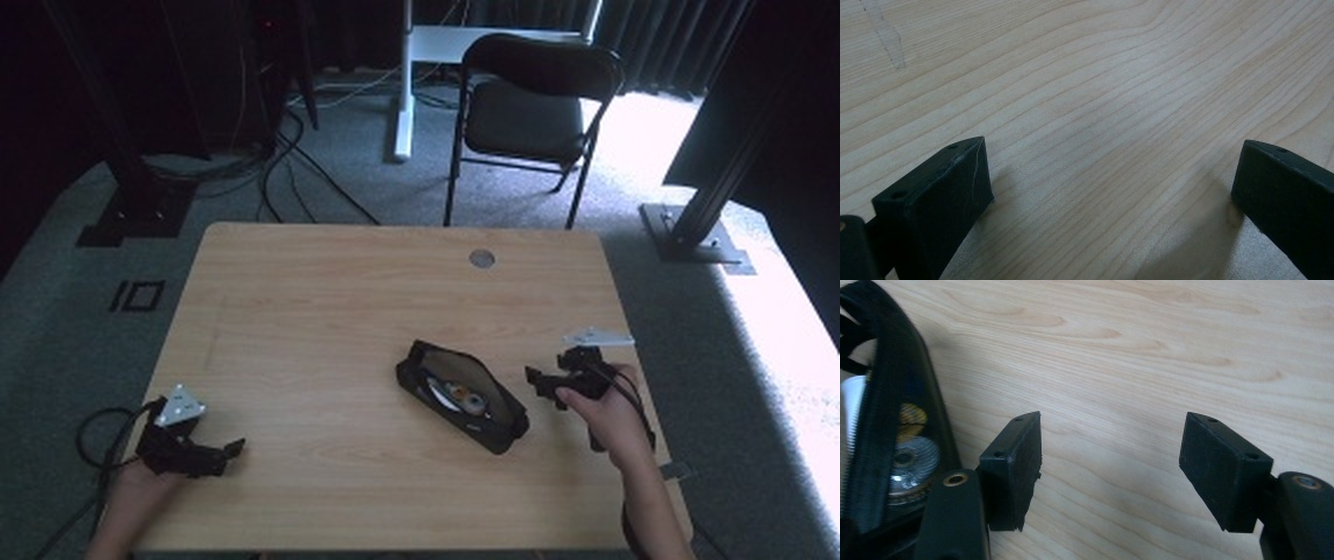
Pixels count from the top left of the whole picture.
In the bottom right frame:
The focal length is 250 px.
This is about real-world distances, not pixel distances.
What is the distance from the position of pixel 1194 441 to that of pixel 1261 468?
0.087ft

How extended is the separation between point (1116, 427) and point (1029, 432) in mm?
87

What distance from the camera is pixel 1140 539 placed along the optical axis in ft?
0.44

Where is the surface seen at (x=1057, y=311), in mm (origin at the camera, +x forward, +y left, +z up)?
(223, 25, 96)

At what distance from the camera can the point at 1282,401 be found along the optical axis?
0.533ft

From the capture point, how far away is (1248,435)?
154mm

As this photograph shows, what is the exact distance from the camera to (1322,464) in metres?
0.14

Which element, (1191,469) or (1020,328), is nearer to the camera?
(1191,469)

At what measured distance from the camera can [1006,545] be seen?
0.14m

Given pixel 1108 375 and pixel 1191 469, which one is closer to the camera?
pixel 1191 469

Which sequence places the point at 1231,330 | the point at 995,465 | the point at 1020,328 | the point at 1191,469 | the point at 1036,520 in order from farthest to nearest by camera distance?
1. the point at 1020,328
2. the point at 1231,330
3. the point at 1036,520
4. the point at 1191,469
5. the point at 995,465

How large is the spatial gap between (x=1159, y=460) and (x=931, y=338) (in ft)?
0.71

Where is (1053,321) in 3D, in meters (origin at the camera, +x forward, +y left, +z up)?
(0.217, 0.028, 0.085)

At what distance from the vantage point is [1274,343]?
0.605ft

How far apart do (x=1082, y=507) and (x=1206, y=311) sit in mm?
181

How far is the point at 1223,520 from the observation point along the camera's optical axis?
0.08 metres

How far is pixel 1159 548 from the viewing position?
131mm
